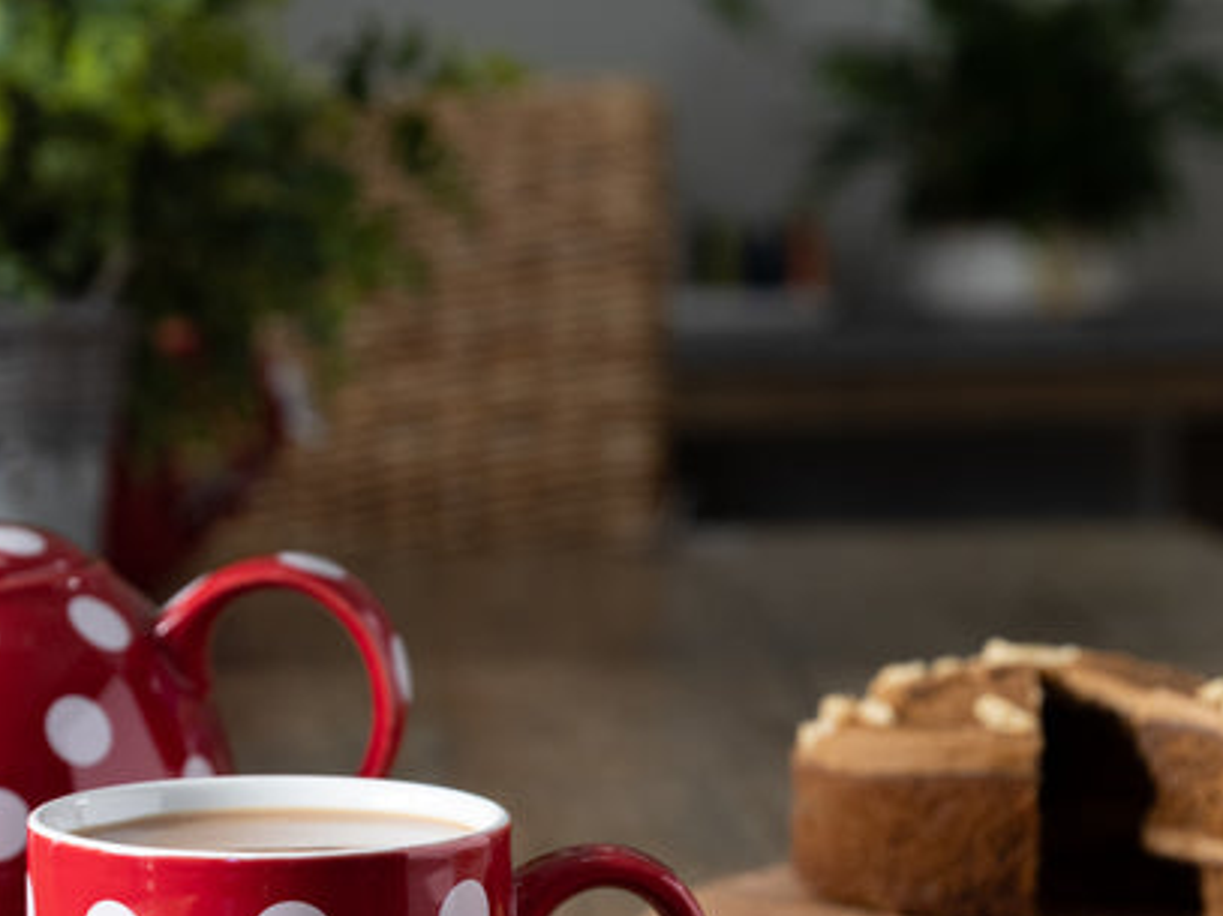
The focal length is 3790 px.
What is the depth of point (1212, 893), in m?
0.956
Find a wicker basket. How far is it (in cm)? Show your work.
Location: (503, 349)
Endpoints: (383, 548), (647, 91)
Apparent size = sqrt((647 - 383)^2 + (548 - 91)^2) = 528 px
Physical size ≈ 27.5 cm
Depth = focal length * physical size / apparent size = 3790 * 27.5 / 528 = 197.4 cm
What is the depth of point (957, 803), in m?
0.966
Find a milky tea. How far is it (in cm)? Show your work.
Location: (277, 830)
Endpoints: (79, 833), (470, 830)
Apparent size = sqrt((470 - 79)^2 + (833 - 830)^2) = 391 px
Physical size ≈ 7.7 cm
Depth = focal length * physical size / apparent size = 3790 * 7.7 / 391 = 74.6 cm
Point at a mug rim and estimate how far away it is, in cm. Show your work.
Location: (265, 791)
Endpoints: (31, 815), (506, 809)
Apparent size = sqrt((506 - 31)^2 + (815 - 809)^2) = 475 px
Physical size ≈ 9.3 cm
Depth = focal length * physical size / apparent size = 3790 * 9.3 / 475 = 74.2 cm
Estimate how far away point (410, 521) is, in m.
1.967
